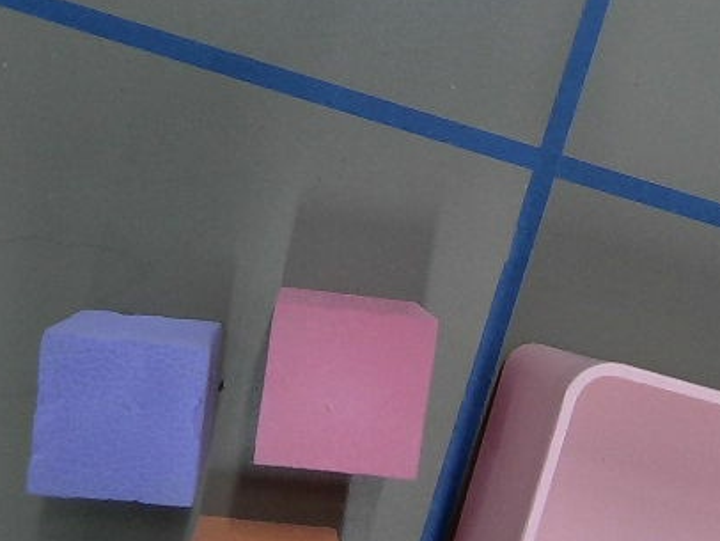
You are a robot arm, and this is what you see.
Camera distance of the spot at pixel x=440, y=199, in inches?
13.9 in
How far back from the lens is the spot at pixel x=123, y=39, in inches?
13.2 in
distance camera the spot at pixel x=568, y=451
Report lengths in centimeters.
36.0 cm
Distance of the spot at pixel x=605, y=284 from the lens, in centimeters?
36.2 cm
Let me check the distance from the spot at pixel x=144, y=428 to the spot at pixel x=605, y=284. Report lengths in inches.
8.0 in
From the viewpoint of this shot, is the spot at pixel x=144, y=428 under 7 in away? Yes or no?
no
